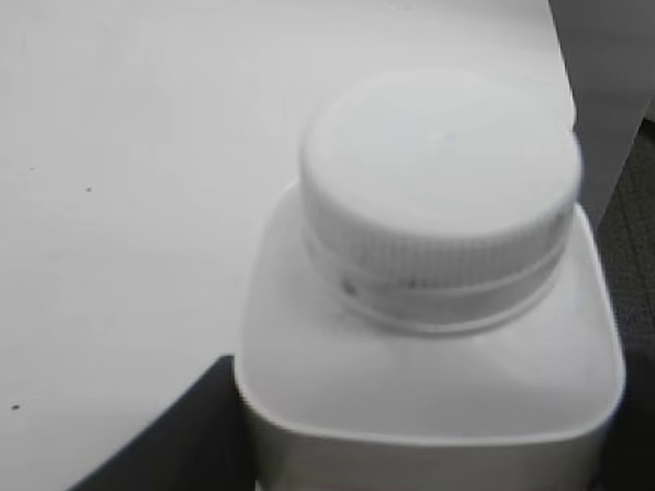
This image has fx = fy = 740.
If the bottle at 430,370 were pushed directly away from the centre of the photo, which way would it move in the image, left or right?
Right.
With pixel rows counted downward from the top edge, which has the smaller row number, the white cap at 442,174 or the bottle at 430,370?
The white cap.
